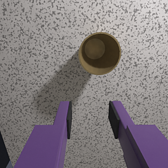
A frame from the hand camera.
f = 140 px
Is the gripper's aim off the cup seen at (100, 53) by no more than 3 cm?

nope

